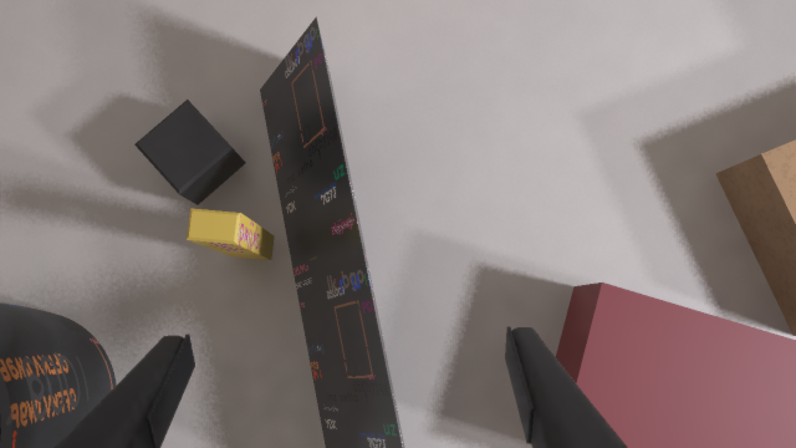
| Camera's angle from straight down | 8 deg |
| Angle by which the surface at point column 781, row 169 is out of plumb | 90 deg |
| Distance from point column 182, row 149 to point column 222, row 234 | 5.2 cm |
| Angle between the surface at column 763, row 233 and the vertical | 0 deg |
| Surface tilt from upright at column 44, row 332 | 3 deg |
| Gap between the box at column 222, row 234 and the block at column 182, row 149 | 1.7 cm |
